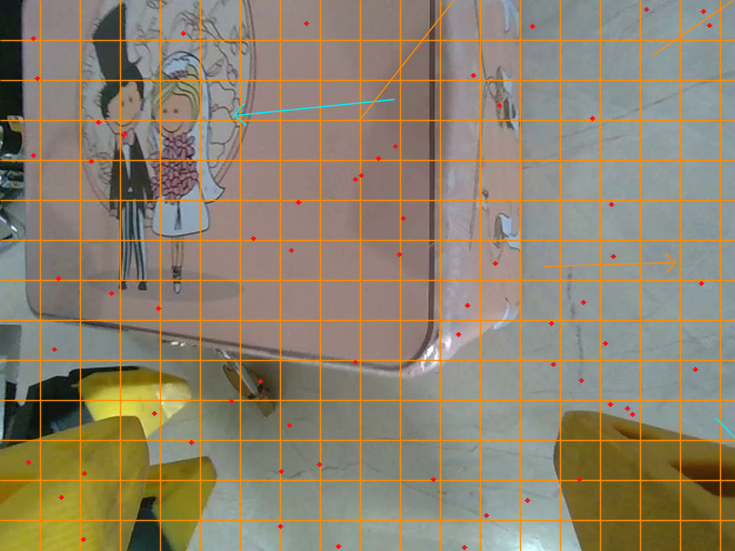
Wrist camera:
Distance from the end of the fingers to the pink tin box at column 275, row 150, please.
9.6 cm.

